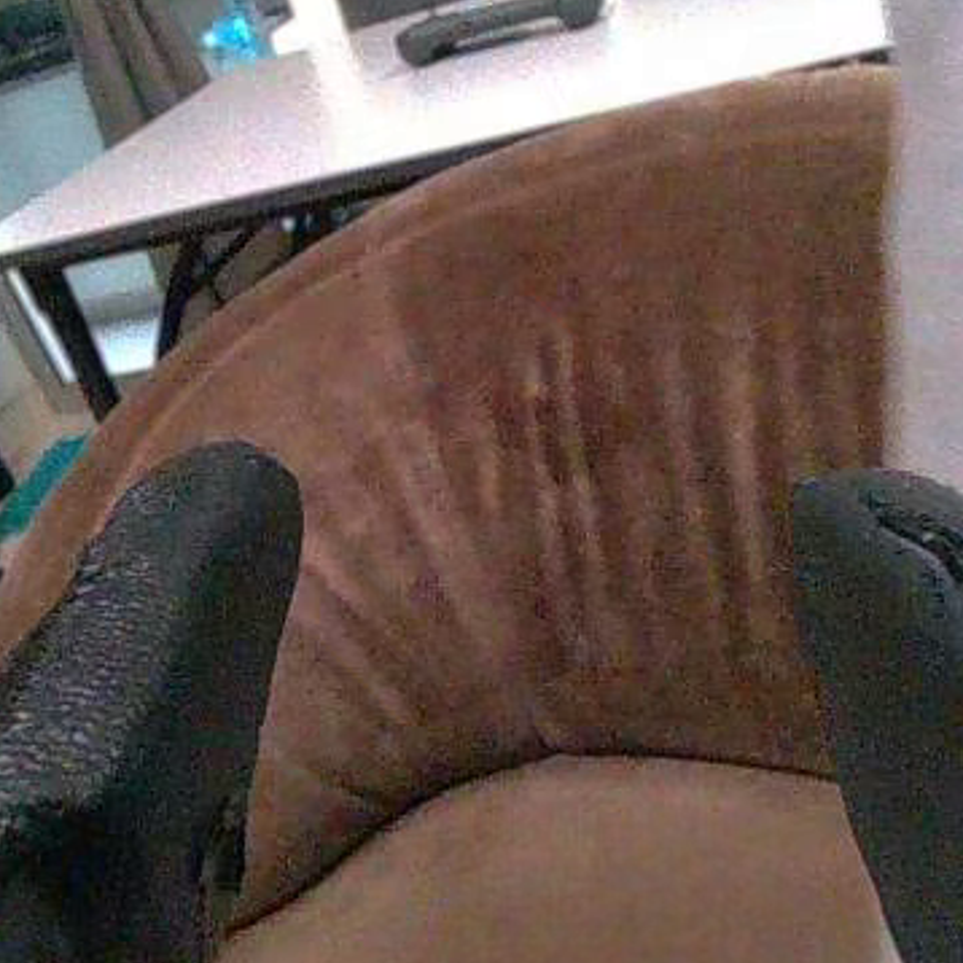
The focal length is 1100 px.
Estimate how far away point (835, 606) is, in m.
0.09
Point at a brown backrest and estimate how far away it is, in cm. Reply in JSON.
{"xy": [547, 386], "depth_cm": 63.6}
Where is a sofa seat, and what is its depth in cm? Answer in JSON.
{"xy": [601, 910], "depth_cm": 59.2}
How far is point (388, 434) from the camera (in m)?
0.66
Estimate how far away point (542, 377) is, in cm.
63.7
